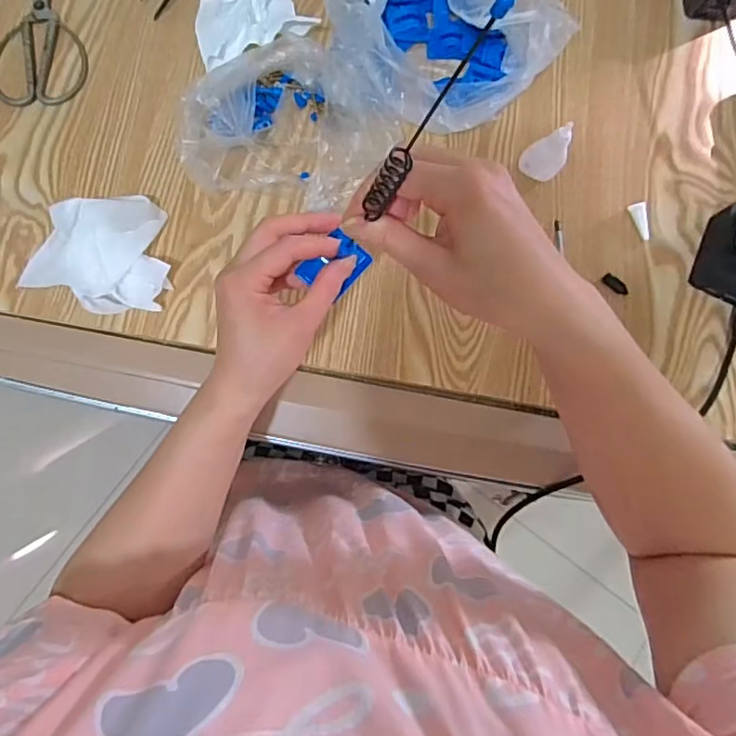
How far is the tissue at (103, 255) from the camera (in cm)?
50.6
